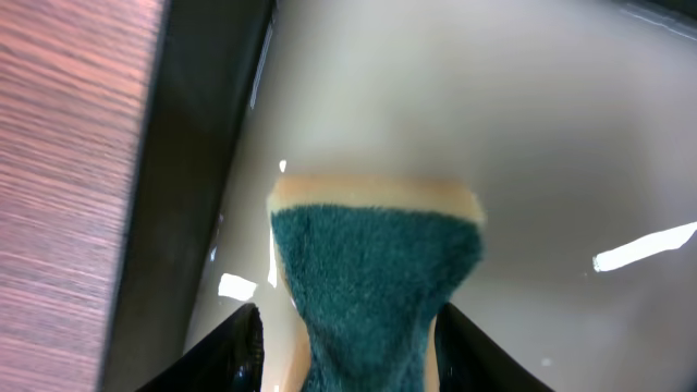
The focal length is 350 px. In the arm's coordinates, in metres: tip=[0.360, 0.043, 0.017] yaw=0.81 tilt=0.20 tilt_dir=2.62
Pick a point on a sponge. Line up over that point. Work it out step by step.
Sponge: at (378, 239)
Where the gripper would land: (345, 321)
Gap right in the image ~ 0.008 m
Gap up in the image ~ 0.025 m
Image right, in the arm's axes = (cos(yaw), sin(yaw)) = (cos(0.81), sin(0.81)) = (0.689, 0.724)
Image up, in the arm's axes = (-sin(yaw), cos(yaw)) = (-0.724, 0.689)
Move = gap right * image right + gap up * image up = 0.008 * (0.689, 0.724) + 0.025 * (-0.724, 0.689) = (-0.013, 0.023) m
Target = tip + move = (0.360, 0.043) + (-0.013, 0.023) = (0.347, 0.066) m
Distance to move = sqrt((-0.013)**2 + 0.023**2) = 0.026 m
Lined up before the move (within 0.02 m)? 0.026 >= 0.02, so no
